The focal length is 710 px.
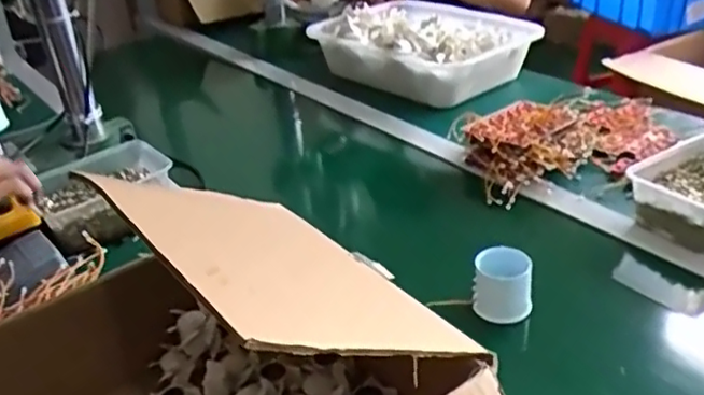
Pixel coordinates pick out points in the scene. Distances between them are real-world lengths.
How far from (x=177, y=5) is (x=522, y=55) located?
0.986 meters

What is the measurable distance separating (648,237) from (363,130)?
0.708 m

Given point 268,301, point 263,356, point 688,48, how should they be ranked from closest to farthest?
point 263,356
point 268,301
point 688,48

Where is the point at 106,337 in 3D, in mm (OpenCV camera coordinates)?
(-207, 117, 590)

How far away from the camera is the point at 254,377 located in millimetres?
595

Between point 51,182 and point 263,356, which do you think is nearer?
point 263,356

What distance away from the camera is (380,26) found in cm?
127.5

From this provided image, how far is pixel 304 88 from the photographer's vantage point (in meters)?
1.557

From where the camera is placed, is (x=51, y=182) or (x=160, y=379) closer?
(x=160, y=379)

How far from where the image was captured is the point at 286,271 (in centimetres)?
78.7

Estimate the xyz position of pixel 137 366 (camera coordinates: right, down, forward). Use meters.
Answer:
(-0.190, 0.149, 0.620)

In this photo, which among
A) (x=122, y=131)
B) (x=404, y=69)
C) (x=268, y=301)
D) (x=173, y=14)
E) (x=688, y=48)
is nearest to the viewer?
(x=268, y=301)

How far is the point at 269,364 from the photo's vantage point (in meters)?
0.590

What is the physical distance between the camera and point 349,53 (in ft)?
4.146

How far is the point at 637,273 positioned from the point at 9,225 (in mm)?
722

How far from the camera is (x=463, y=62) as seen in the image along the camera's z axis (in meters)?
1.137

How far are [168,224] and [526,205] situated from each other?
45.6 cm

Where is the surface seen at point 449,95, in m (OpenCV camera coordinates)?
(0.160, -0.168, 1.172)

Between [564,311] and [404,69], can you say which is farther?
[404,69]

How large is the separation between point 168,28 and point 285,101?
505mm

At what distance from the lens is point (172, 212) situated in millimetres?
622

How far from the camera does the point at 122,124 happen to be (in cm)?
101.6

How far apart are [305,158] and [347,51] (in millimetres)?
407
